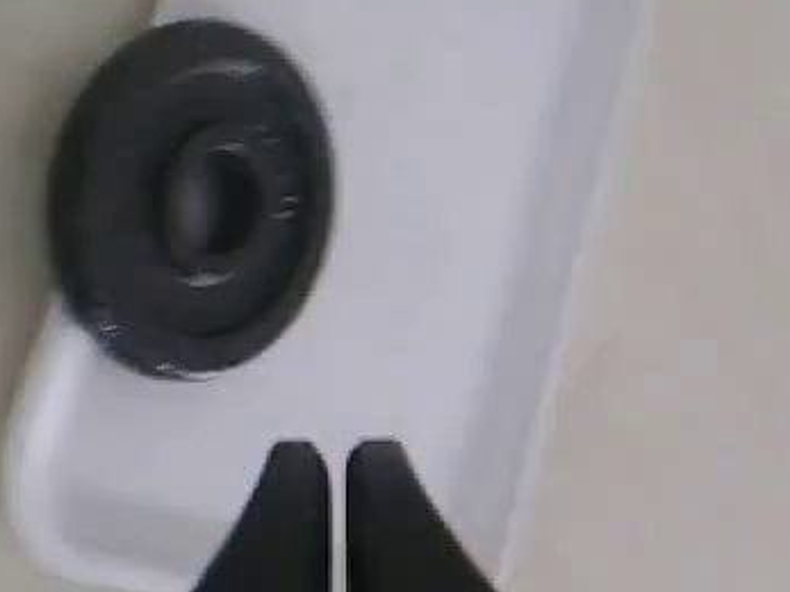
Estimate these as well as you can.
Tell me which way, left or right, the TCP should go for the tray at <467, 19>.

right

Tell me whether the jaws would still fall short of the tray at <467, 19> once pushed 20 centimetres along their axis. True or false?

True.

